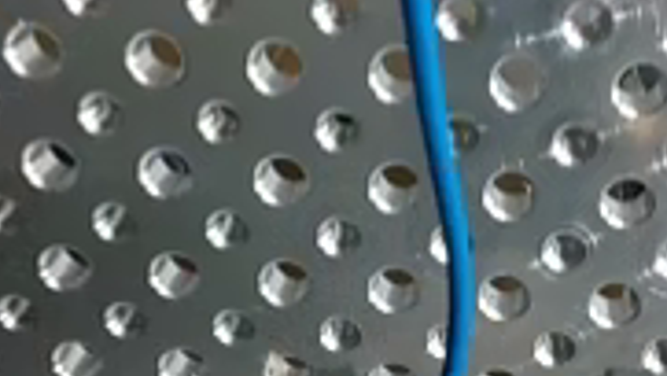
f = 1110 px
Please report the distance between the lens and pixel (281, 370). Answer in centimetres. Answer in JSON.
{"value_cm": 21}
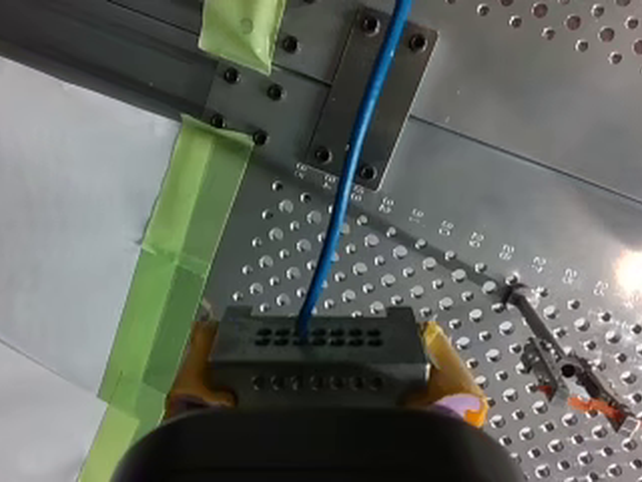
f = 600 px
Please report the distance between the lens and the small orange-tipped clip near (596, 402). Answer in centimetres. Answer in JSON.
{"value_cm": 23}
